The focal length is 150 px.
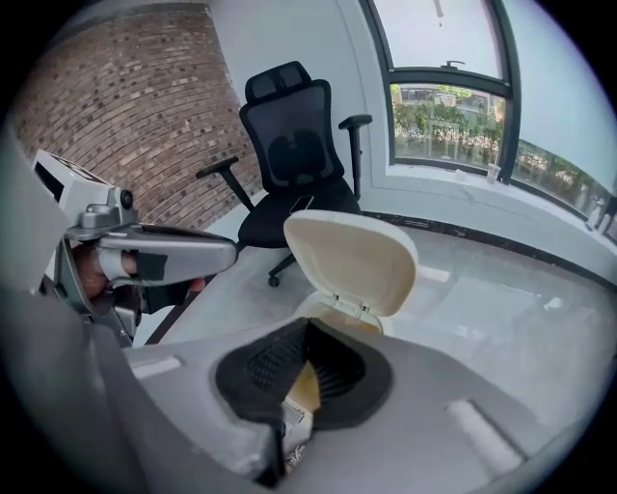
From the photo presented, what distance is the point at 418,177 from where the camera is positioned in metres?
0.719

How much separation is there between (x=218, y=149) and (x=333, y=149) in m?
0.915

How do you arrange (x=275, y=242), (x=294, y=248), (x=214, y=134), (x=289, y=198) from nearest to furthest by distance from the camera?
(x=294, y=248) < (x=275, y=242) < (x=289, y=198) < (x=214, y=134)

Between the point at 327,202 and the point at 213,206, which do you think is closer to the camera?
the point at 327,202

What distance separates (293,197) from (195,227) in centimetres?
82.2

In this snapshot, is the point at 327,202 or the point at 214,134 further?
the point at 214,134

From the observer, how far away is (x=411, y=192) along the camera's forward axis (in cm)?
79.9

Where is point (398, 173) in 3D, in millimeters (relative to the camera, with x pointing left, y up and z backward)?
(-576, 485, -803)

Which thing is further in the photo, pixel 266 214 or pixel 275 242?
pixel 266 214

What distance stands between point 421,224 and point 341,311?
978 mm

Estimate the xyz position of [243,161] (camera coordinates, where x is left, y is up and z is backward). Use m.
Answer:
(0.594, 0.768, -1.123)

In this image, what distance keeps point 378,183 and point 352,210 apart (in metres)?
0.595

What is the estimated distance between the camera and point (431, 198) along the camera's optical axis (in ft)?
2.439

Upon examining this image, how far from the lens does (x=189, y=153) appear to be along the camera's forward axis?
74.9 centimetres

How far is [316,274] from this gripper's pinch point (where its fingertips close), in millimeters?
176

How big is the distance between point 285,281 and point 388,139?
117.8 cm

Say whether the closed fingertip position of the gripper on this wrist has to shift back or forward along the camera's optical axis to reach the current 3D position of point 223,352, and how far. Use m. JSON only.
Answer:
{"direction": "back", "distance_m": 0.049}

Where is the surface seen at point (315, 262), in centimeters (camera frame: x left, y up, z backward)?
(-1.0, -2.6, -25.0)

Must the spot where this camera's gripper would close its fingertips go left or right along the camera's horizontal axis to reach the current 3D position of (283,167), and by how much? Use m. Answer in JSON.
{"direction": "left", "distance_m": 0.141}

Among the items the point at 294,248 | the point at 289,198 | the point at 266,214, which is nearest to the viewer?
the point at 294,248

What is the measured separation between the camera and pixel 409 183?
771mm

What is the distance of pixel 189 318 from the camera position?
0.814m

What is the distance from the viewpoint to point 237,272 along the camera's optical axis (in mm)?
1052

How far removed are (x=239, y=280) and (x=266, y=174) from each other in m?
0.748

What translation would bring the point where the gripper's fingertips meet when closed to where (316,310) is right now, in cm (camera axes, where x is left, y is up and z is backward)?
(-2.2, -9.5, -22.2)

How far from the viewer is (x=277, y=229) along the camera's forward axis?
0.533 m

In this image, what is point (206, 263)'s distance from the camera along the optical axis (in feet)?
0.322
